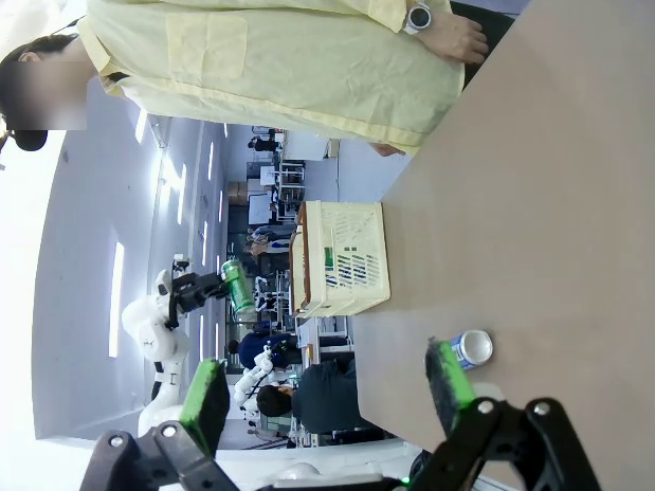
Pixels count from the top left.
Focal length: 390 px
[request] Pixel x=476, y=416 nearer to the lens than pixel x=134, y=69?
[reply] Yep
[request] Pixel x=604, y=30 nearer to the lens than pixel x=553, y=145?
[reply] Yep
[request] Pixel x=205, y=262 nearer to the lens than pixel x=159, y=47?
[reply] Nope
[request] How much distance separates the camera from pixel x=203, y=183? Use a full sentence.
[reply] From the viewpoint of this photo, pixel x=203, y=183 is 185.6 inches away.
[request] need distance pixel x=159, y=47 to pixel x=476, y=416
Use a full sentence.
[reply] Measured in 3D, the distance from pixel x=159, y=47 to pixel x=476, y=416 is 25.3 inches.
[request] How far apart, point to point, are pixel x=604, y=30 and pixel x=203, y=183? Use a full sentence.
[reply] The direct distance between pixel x=604, y=30 and pixel x=203, y=183 works out to 191.6 inches.
